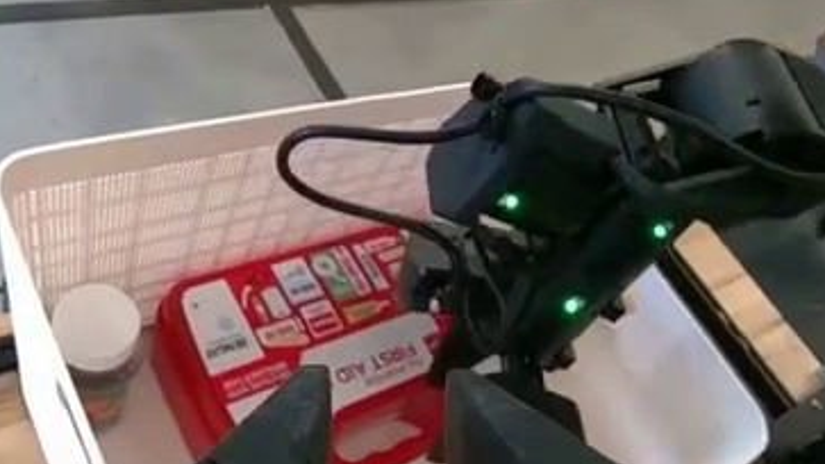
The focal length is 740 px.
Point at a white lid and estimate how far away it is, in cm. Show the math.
Location: (94, 315)
Edges: (96, 285), (96, 371)
Apparent size = 371 - 285 = 86 px
Physical size: about 5.2 cm
Distance from the camera = focal length * physical size / apparent size = 740 * 5.2 / 86 = 44.7 cm
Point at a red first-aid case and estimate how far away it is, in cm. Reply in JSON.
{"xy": [303, 308], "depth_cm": 52.3}
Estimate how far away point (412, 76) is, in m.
2.325
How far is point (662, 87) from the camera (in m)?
0.356
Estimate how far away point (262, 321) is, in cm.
50.5
